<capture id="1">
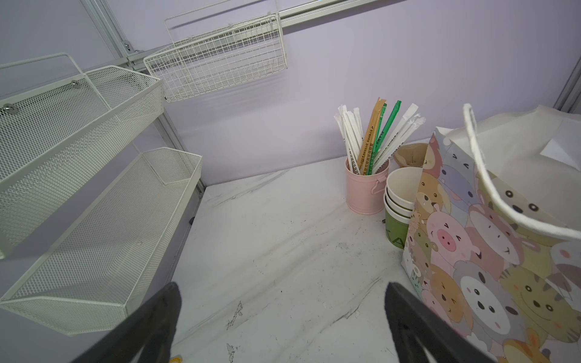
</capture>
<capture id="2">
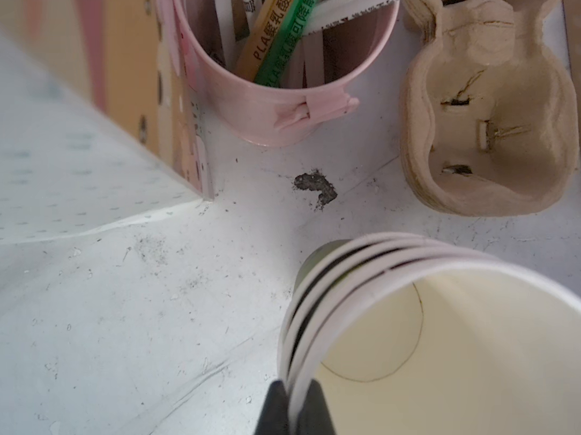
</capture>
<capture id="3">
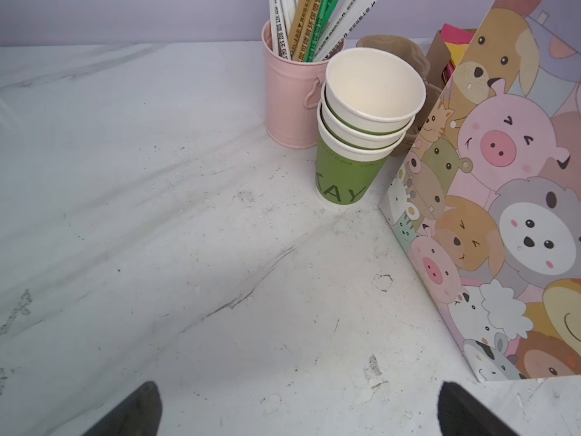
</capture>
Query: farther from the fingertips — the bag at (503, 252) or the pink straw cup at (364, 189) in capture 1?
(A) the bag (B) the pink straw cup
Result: (B) the pink straw cup
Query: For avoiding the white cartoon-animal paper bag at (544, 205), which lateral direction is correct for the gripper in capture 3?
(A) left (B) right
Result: (A) left
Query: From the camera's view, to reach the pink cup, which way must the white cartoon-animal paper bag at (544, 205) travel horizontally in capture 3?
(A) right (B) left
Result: (B) left
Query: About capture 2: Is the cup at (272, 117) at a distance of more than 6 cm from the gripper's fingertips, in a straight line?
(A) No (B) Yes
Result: (B) Yes
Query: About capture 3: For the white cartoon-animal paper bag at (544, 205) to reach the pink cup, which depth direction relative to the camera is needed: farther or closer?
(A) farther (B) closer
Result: (A) farther
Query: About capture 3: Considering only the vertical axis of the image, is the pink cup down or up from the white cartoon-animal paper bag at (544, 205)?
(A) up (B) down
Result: (A) up
